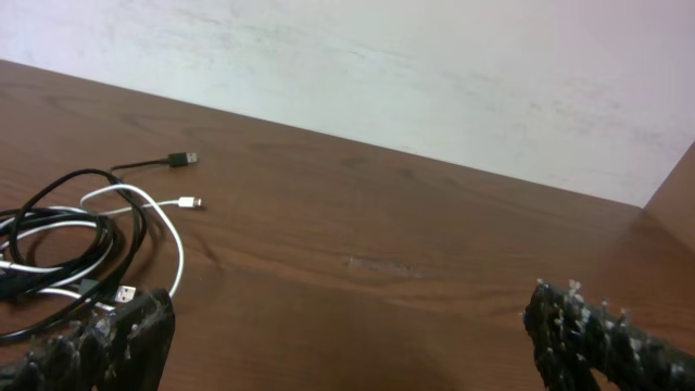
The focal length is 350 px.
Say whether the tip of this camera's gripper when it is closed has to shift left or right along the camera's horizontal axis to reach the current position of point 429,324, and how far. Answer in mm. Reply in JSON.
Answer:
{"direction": "right", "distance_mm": 76}

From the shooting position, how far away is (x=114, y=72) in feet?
1.915

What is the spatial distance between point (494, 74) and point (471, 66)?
0.039 m

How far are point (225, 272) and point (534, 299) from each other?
0.888ft

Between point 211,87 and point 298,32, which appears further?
point 211,87

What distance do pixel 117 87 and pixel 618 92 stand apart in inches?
32.33

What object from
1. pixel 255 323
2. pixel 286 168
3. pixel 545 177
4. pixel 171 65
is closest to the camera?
pixel 255 323

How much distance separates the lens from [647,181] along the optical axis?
2.072 ft

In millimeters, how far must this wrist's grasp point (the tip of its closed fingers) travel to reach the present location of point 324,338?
200

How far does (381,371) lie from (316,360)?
0.050m

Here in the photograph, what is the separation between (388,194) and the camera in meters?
0.488

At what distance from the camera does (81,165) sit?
391 mm

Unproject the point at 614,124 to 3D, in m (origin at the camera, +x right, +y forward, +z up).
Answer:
(0.450, 0.582, 0.116)

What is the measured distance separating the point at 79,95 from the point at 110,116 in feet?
0.306

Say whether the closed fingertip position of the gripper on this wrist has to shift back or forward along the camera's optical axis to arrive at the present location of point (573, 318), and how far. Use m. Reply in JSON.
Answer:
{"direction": "back", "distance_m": 0.017}

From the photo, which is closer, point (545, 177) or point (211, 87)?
point (211, 87)

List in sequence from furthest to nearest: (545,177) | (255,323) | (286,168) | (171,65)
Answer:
1. (545,177)
2. (171,65)
3. (286,168)
4. (255,323)

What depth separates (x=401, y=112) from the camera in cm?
59.3

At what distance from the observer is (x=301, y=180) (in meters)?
0.469

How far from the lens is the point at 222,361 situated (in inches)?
9.62

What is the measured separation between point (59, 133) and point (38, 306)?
28.1cm

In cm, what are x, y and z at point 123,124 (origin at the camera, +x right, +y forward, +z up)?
(-30.9, 48.9, 9.7)

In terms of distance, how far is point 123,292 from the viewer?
267 mm

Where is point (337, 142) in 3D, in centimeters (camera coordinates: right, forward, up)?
(-1.2, 59.6, 8.6)

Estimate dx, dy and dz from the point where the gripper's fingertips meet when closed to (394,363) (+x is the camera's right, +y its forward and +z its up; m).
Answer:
(0.039, 0.178, -0.097)

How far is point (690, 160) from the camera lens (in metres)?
0.590
